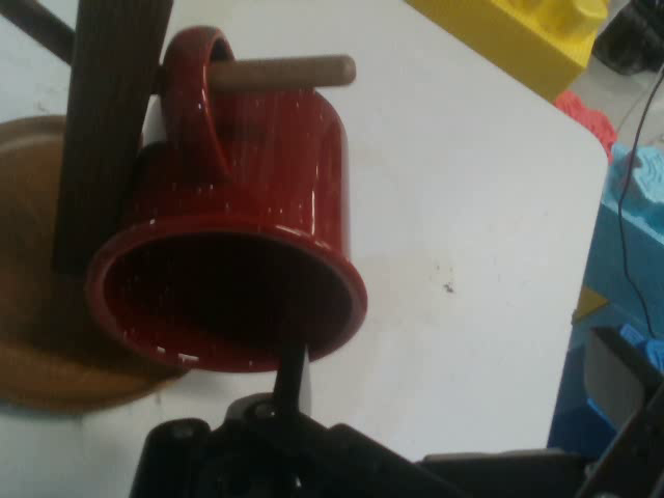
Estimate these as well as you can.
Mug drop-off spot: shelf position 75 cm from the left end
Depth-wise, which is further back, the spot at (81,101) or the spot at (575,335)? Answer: spot at (575,335)
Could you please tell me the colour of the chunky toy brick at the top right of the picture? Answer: The toy brick is yellow.
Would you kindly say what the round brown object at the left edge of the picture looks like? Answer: A round wooden plate or board
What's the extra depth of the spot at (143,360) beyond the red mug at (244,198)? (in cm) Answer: 7.9
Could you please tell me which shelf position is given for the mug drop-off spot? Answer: The mug drop-off spot is given as 75 cm from the left end of the shelf.
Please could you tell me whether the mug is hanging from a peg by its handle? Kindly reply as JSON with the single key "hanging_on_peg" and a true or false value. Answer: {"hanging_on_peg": true}
